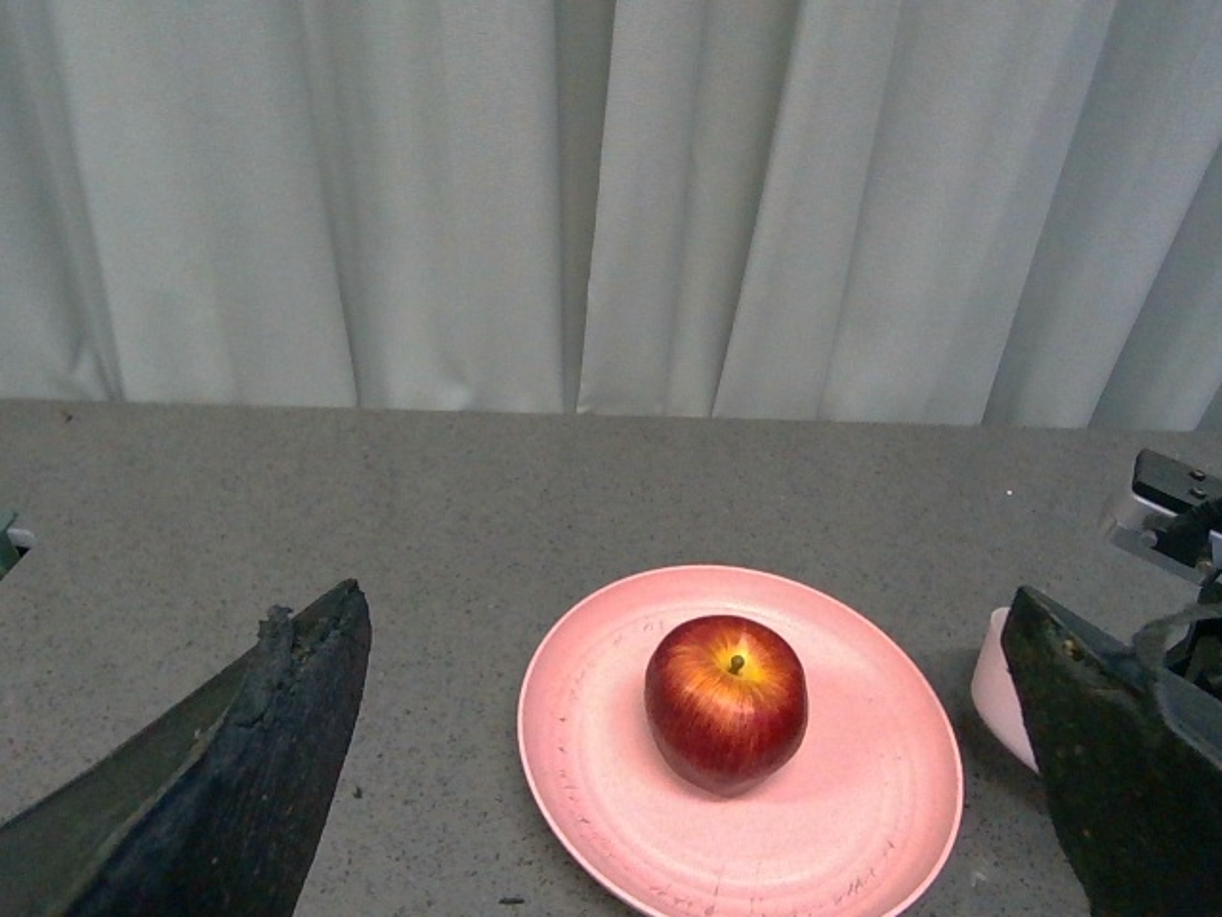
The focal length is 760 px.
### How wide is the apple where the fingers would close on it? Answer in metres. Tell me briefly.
0.077 m

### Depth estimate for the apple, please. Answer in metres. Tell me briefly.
About 0.352 m.

